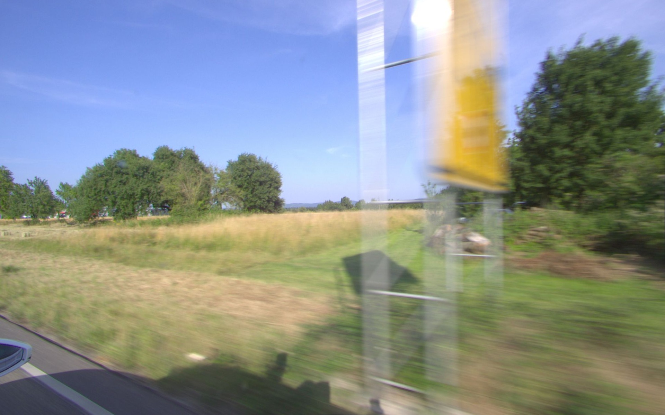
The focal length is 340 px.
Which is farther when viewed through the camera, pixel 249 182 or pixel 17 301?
pixel 249 182

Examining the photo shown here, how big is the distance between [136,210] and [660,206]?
46.6 meters

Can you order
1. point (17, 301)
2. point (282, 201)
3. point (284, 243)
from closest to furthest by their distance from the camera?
point (17, 301) < point (284, 243) < point (282, 201)

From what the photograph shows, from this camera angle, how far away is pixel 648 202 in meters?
12.9

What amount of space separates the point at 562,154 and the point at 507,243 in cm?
583

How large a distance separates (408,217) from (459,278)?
2577 cm

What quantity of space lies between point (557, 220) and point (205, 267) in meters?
13.7

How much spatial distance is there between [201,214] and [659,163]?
1540 inches

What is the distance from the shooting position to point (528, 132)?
16.6 m

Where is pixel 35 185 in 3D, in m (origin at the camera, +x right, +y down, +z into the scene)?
(-47.65, -4.44, 54.43)

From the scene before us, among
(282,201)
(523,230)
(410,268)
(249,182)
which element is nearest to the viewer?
(410,268)

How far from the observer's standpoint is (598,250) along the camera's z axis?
13.6 meters

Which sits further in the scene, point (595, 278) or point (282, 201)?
point (282, 201)

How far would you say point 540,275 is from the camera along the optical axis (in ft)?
26.7

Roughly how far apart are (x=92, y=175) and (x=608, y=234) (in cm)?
4720

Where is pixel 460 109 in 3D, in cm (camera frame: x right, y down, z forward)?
(98, -77, 262)

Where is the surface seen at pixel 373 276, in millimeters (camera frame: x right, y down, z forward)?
(1052, 1586, 8903)

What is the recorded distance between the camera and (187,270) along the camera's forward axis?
975 centimetres

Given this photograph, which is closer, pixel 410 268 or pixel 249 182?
pixel 410 268

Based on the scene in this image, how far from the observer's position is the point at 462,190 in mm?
17691

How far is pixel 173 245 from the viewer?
49.8ft

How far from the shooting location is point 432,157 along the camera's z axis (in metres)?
2.02

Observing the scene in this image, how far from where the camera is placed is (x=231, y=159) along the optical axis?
46.8 metres
